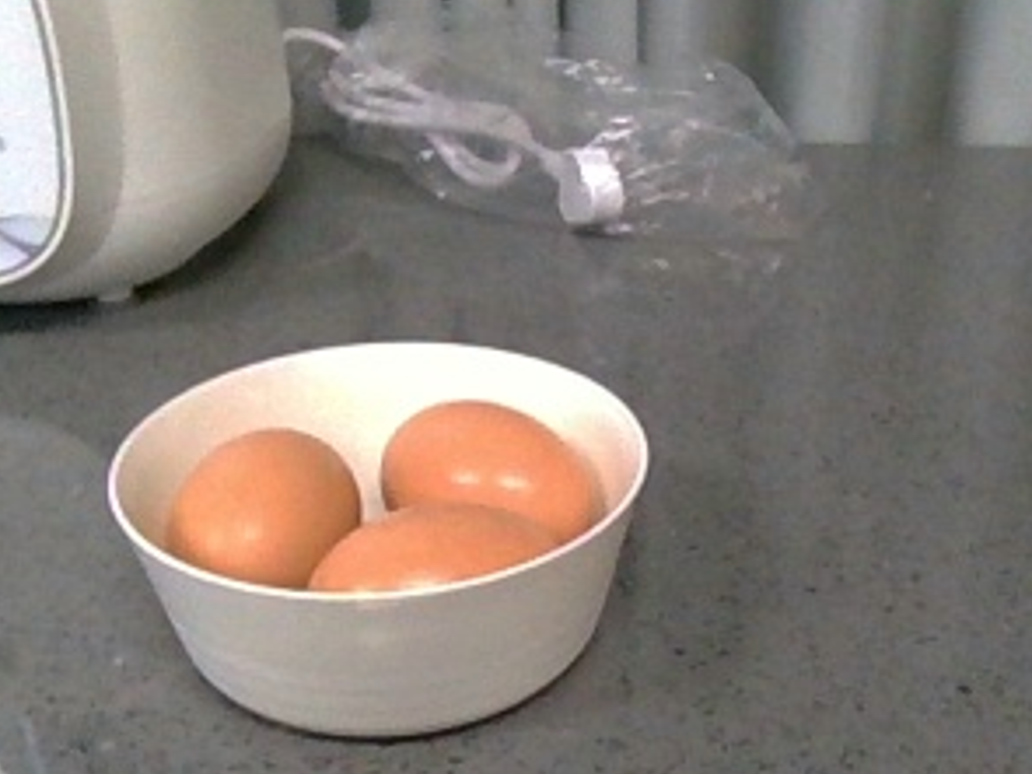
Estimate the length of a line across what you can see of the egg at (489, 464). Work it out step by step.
Real size ~ 5.3 cm
Edges: (389, 443), (598, 487)
Apparent size = sqrt((598 - 389)**2 + (487 - 443)**2) = 214 px
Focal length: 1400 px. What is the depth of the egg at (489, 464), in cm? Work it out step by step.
Distance from the camera = focal length * real size / apparent size = 1400 * 5.3 / 214 = 34.7 cm
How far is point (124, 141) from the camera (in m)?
0.456
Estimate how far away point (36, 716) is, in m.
0.306
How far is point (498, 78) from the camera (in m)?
0.644
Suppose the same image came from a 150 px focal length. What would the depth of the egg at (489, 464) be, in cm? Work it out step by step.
Distance from the camera = focal length * real size / apparent size = 150 * 5.3 / 214 = 3.7 cm
